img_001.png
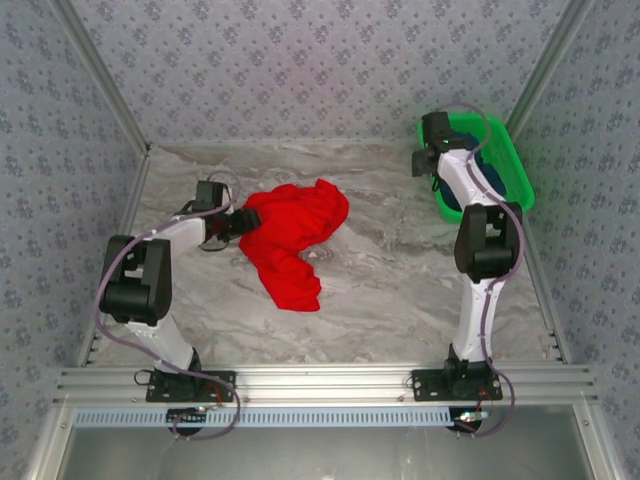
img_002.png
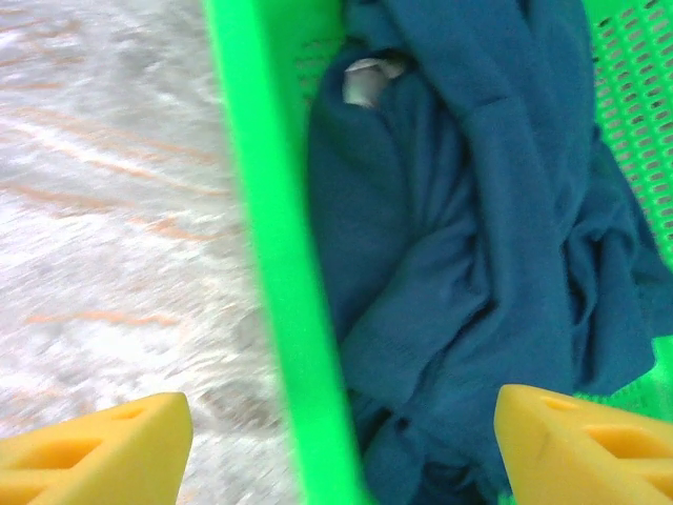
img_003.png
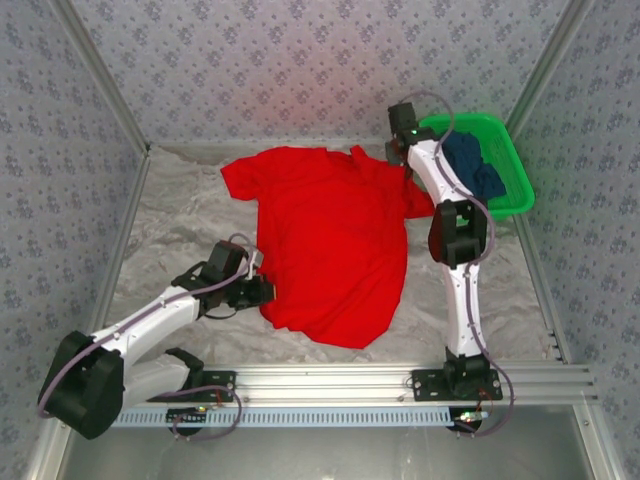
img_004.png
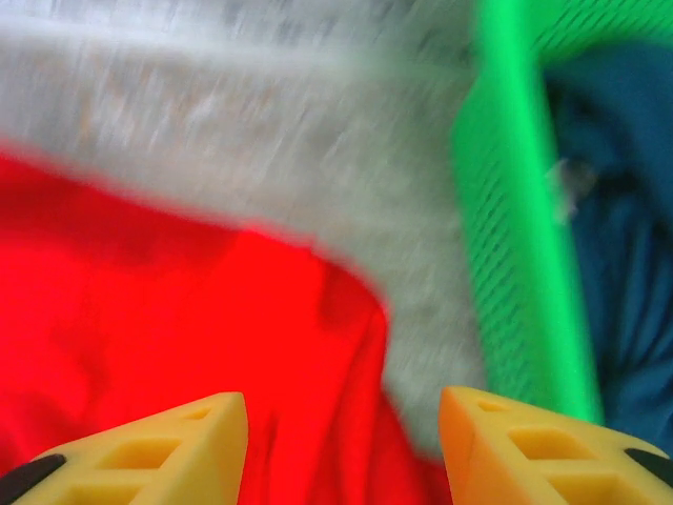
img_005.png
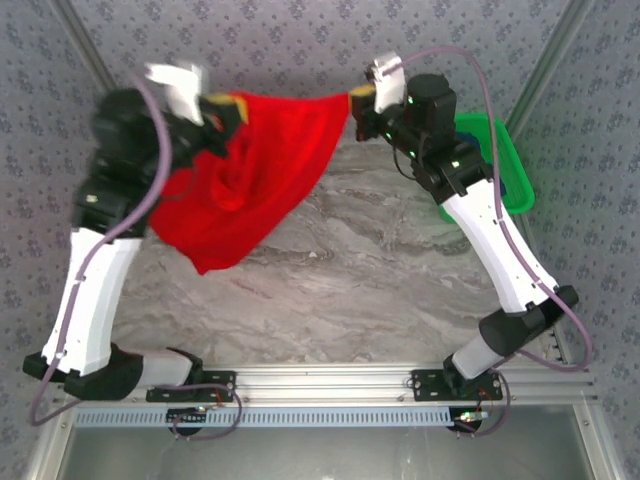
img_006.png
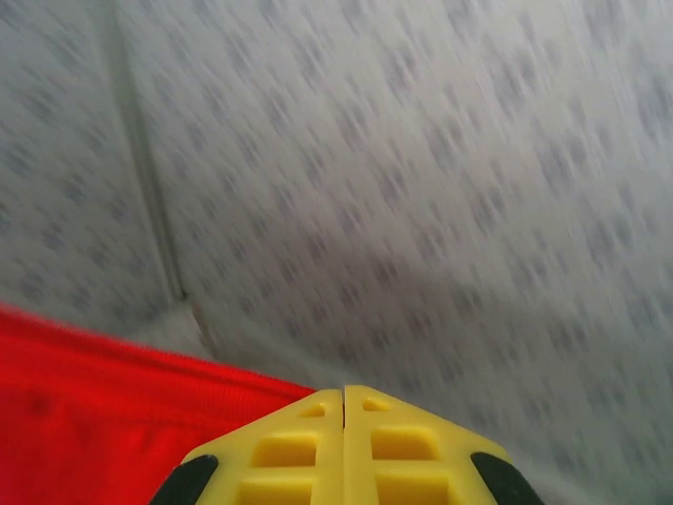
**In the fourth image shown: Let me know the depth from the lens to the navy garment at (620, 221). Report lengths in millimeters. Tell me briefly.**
The depth is 172 mm.

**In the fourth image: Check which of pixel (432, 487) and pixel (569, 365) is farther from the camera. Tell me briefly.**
I think pixel (432, 487).

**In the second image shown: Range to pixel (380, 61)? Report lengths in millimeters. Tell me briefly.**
Roughly 195 mm.

